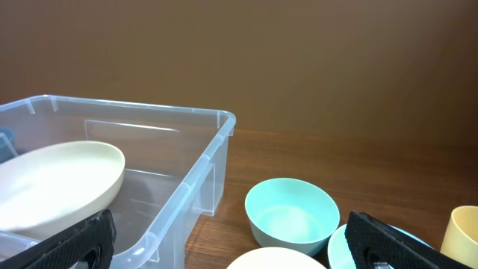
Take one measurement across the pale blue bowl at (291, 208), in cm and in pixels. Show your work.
Real span ≈ 11.5 cm
Edges: (245, 206), (337, 223)
Apparent span = sqrt((337 - 245)^2 + (223 - 206)^2) = 94 px
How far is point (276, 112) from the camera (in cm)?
61.1
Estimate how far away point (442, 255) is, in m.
0.06
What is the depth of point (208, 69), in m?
0.59
